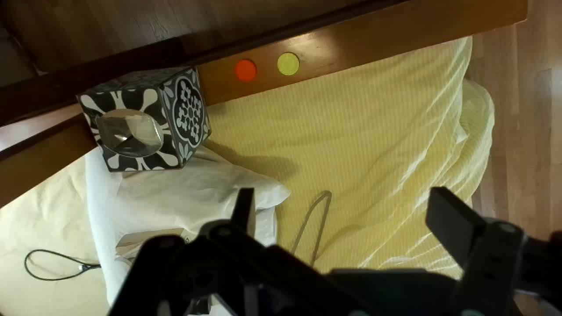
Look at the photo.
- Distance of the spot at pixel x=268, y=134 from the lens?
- The spot at pixel x=268, y=134 sits about 0.641 m away.
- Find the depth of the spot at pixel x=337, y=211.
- Estimated at 0.700 m.
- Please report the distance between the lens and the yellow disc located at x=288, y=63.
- Somewhere near 0.506 m.
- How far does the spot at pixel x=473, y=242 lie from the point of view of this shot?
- The spot at pixel x=473, y=242 sits about 0.125 m away.
